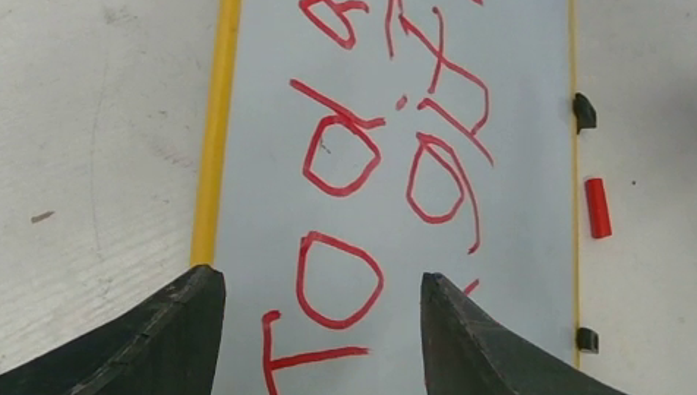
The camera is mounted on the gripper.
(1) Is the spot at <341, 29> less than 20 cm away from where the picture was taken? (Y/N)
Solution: N
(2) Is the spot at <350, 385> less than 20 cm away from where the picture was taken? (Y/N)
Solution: N
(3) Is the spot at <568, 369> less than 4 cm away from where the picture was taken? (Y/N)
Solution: N
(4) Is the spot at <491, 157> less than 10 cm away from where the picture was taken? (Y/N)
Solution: N
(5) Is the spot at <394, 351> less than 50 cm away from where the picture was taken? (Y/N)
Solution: Y
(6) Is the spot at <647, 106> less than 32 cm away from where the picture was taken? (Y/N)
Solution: N
